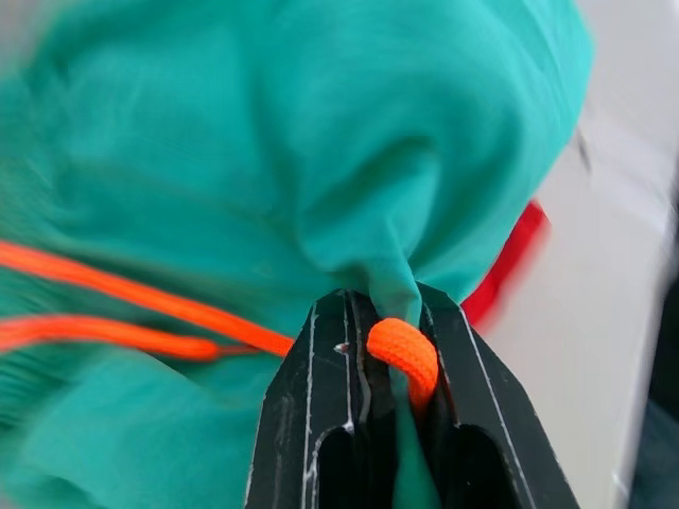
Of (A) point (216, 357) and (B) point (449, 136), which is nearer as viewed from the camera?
(B) point (449, 136)

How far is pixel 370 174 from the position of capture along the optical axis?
0.076 meters

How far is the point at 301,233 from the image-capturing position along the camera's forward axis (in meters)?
0.084

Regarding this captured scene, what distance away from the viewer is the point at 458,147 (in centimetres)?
7.5

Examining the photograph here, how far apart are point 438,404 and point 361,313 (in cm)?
2.1

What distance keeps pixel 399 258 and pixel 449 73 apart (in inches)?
1.30

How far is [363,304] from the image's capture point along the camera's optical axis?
77mm

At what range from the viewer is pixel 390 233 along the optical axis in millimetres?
74

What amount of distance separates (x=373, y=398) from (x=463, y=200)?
1.64 inches

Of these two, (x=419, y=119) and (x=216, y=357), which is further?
(x=216, y=357)

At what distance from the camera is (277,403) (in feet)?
0.199

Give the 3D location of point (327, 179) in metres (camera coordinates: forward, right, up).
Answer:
(0.078, -0.002, 0.014)

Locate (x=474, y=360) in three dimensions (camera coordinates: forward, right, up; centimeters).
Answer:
(6.5, 2.1, -1.7)

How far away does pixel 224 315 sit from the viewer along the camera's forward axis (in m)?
0.112

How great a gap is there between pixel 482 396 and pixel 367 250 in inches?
1.21

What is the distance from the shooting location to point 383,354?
0.214 feet

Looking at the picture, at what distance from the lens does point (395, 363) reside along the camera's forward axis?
6.5 cm

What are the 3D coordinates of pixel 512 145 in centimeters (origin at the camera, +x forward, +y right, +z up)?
(7.8, 3.3, 2.0)

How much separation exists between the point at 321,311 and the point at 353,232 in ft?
0.050

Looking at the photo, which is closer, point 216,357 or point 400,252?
point 400,252
